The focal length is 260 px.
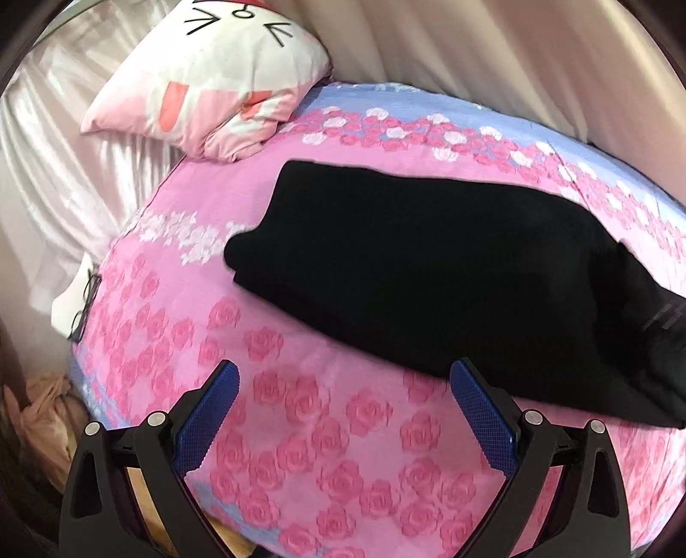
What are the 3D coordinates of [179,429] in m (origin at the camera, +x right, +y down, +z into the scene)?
(-0.049, 0.042, 0.061)

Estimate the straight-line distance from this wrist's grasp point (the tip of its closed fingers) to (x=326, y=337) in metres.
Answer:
0.09

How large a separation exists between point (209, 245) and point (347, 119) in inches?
12.42

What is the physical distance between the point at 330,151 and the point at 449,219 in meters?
0.21

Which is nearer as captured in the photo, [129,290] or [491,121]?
[129,290]

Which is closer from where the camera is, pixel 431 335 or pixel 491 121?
pixel 431 335

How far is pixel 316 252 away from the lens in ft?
0.80

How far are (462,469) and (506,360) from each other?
93mm

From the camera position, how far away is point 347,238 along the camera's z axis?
24.8 cm

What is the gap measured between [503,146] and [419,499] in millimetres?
470

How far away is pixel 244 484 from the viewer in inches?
6.45

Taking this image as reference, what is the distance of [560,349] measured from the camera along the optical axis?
16.5 centimetres

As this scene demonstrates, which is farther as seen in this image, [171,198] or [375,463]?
[171,198]

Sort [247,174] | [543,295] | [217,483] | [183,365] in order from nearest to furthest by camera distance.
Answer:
[217,483], [543,295], [183,365], [247,174]

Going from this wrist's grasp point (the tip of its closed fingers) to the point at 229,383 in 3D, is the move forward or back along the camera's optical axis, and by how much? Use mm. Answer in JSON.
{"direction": "back", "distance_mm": 29}

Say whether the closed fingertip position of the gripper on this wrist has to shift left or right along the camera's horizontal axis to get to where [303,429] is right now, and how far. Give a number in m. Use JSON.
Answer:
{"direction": "left", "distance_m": 0.030}

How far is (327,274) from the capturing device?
0.23 metres

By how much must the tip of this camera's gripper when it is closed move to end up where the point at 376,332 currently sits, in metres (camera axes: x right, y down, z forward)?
(0.028, 0.000, 0.077)

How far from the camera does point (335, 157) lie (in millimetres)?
341

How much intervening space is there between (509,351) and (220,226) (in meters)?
0.34

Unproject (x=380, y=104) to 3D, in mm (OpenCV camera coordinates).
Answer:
(73, -348, 410)

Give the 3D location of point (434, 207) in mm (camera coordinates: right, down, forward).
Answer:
(94, -83, 250)

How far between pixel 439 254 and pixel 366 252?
6.7 cm

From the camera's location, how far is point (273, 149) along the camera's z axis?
14.88 inches

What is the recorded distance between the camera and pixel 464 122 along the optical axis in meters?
0.36

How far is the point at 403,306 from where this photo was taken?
0.697 feet

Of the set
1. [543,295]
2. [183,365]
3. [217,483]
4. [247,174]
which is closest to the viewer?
[217,483]
